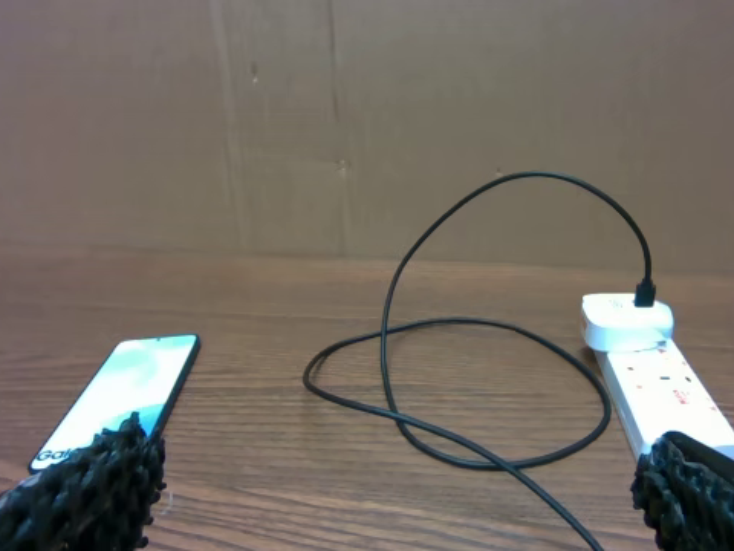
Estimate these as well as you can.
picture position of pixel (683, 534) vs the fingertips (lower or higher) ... Lower.
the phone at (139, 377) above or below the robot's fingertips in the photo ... Above.
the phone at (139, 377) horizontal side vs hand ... Left.
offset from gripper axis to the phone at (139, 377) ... Left: 23.0 centimetres; down: 17.9 centimetres.
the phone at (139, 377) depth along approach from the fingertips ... 26.5 centimetres.
